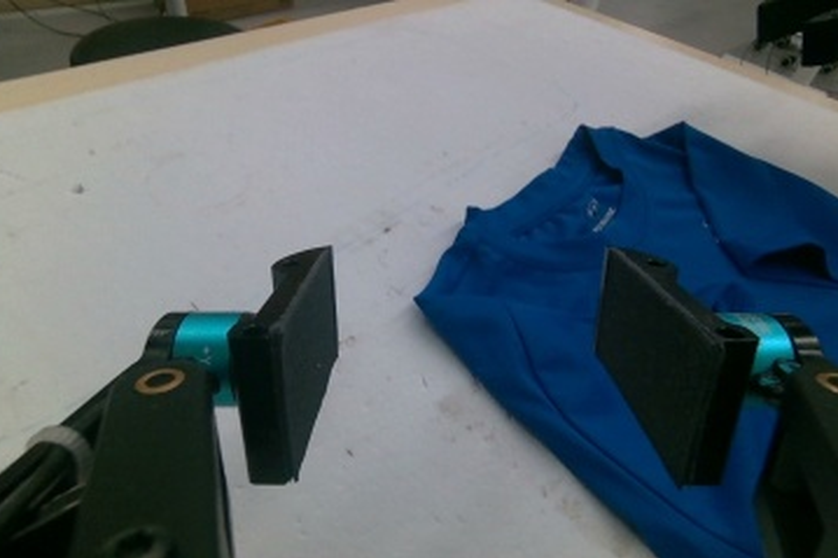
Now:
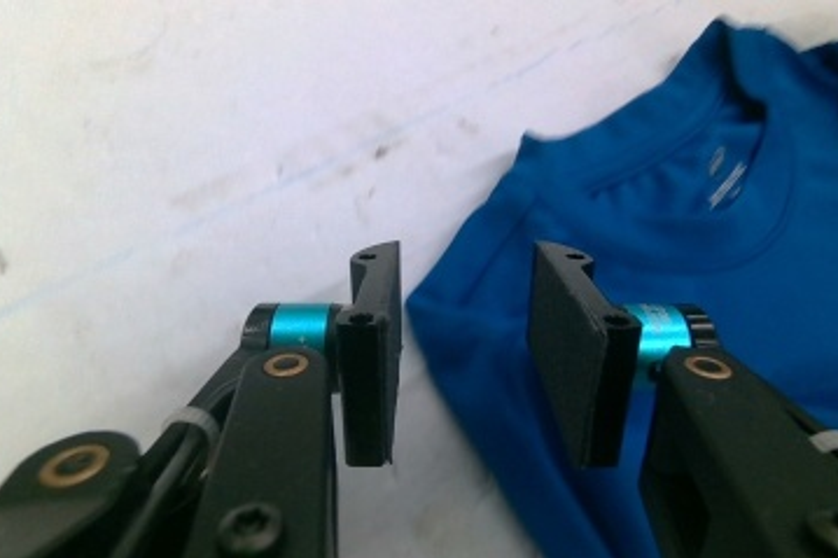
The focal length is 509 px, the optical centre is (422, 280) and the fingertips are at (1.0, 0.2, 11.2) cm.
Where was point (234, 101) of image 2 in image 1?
[297, 213]
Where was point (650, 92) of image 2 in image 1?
[543, 174]
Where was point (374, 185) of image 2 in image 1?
[387, 247]
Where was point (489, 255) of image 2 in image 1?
[459, 273]
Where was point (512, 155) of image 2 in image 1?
[463, 220]
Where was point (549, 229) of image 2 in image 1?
[490, 254]
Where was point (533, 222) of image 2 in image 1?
[480, 251]
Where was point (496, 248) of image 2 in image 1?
[462, 268]
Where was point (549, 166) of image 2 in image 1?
[486, 223]
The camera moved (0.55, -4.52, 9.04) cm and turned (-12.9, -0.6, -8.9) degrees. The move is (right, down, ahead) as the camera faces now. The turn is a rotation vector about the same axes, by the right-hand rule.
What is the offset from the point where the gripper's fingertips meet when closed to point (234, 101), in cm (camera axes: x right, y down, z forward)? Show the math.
In image 1: (297, 213)
Lens distortion: small
Without the rotation = (297, 213) rotated by (12.9, 0.6, 8.9) degrees = (317, 72)
Parallax in x = 317 - 234 = 83 px
Pixels from centre = 317 - 422 = -105 px
Depth = (focal length * move right - pixels from centre * move ahead) / parallax = (509 * 0.55 - (-105) * 9.04) / 83 = (279.95 - (-949.2)) / 83 = 1229.15 / 83 = 14.8 cm
Right of the camera = (x - centre x) * depth / focal length = (234 - 422) * 14.8 / 509 = -5.5 cm
Down from the camera = (y - centre y) * depth / focal length = (101 - 280) * 14.8 / 509 = -5.2 cm
From the fingertips = (right, down, depth) - fingertips = (-5.5, -5.2, 14.8) - (1.0, 0.2, 11.2) = (-6.5, -5.4, 3.6) cm
Between the fingers? no
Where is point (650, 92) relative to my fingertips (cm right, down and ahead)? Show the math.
In image 1: (543, 174)
Lens distortion: small
Without the rotation = (543, 174) rotated by (12.9, 0.6, 8.9) degrees = (583, 69)
Parallax in x = 583 - 650 = -67 px
Pixels from centre = 583 - 422 = 161 px
Depth = (focal length * move right - pixels from centre * move ahead) / parallax = (509 * 0.55 - 161 * 9.04) / (-67) = (279.95 - 1455.44) / (-67) = -1175.49 / (-67) = 17.5 cm
Right of the camera = (x - centre x) * depth / focal length = (650 - 422) * 17.5 / 509 = 7.8 cm
Down from the camera = (y - centre y) * depth / focal length = (92 - 280) * 17.5 / 509 = -6.5 cm
From the fingertips = (right, down, depth) - fingertips = (7.8, -6.5, 17.5) - (1.0, 0.2, 11.2) = (6.8, -6.7, 6.3) cm
Between the fingers? no
